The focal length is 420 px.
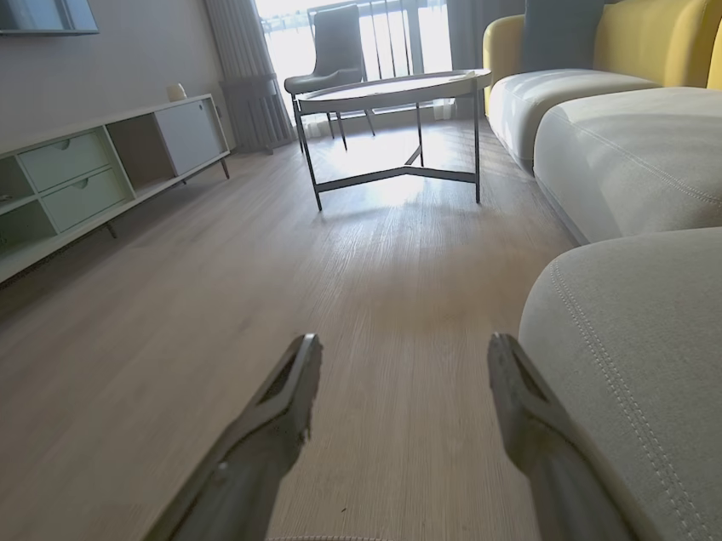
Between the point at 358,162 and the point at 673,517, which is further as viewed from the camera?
the point at 358,162

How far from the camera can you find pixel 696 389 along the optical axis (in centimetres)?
26.9

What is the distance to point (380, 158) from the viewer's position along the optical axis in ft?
8.482

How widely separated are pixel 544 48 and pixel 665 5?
3.271 feet

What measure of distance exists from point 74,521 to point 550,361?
0.801 meters

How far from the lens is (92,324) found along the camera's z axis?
4.518 feet

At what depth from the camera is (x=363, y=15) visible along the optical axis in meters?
3.657

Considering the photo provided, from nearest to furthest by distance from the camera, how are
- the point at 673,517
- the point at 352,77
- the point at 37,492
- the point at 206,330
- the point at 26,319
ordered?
the point at 673,517 < the point at 37,492 < the point at 206,330 < the point at 26,319 < the point at 352,77

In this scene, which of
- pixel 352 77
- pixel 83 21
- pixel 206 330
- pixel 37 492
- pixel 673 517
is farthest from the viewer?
pixel 352 77

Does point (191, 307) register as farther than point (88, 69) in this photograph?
No

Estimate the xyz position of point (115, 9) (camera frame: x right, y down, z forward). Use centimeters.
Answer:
(-149.8, -160.0, 269.9)

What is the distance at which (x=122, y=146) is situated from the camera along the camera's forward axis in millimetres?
2275

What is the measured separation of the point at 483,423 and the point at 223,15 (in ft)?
13.120

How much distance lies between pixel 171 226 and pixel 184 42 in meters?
1.960

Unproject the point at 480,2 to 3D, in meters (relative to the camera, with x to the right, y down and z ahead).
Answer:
(0.993, -2.229, 3.417)

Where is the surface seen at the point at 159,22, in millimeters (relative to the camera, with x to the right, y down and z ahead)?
(-1411, -1751, 3097)

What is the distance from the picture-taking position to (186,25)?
3384mm

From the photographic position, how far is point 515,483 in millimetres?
601

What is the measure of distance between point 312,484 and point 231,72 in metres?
3.861

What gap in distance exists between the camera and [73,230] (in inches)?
68.39

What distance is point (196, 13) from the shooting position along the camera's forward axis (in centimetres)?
354.4

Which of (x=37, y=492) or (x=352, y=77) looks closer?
(x=37, y=492)

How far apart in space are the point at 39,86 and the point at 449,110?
2.555 m
